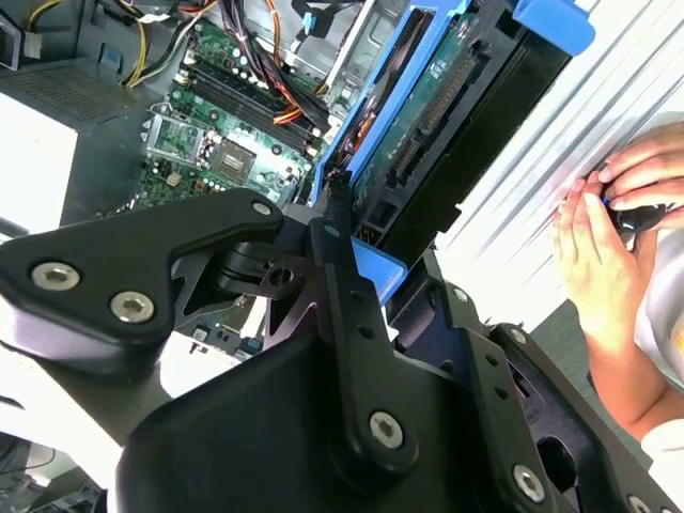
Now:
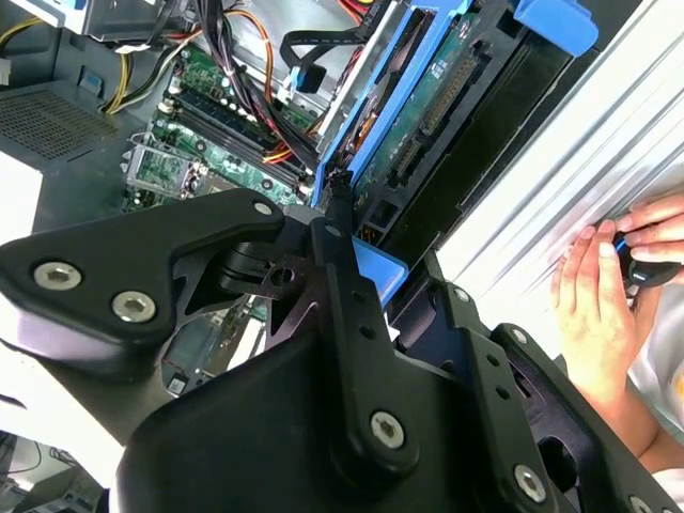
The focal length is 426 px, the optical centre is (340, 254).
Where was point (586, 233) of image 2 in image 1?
[576, 186]
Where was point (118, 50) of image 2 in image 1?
[140, 20]
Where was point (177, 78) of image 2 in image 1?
[191, 51]
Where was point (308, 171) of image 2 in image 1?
[315, 133]
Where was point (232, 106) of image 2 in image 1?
[243, 75]
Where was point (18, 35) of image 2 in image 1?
[47, 12]
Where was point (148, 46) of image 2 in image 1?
[167, 16]
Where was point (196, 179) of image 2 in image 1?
[210, 147]
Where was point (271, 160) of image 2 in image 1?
[282, 120]
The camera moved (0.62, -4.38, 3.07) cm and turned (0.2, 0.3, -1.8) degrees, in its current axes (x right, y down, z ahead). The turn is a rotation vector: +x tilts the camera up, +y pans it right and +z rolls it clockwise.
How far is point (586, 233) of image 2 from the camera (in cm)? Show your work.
Same point in image 1: (576, 186)
Lens distortion: small
With the camera's turn undone = (576, 186) rotated by (-0.2, -0.3, 1.8) degrees = (575, 195)
Parallax in y = 195 − 233 = -38 px
Pixels from centre = 195 − 254 = -59 px
Depth = (focal length × move down − pixels from centre × move ahead) ÷ parallax = (426 × (-4.38) − (-59) × 3.07) ÷ (-38) = (-1865.88 − (-181.13)) ÷ (-38) = -1684.75 ÷ (-38) = 44.3 cm
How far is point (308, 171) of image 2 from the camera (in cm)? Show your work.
Same point in image 1: (315, 133)
Lens distortion: small
With the camera's turn undone = (315, 133) rotated by (-0.2, -0.3, 1.8) degrees = (317, 134)
Parallax in y = 134 − 171 = -37 px
Pixels from centre = 134 − 254 = -120 px
Depth = (focal length × move down − pixels from centre × move ahead) ÷ parallax = (426 × (-4.38) − (-120) × 3.07) ÷ (-37) = (-1865.88 − (-368.4)) ÷ (-37) = -1497.48 ÷ (-37) = 40.5 cm
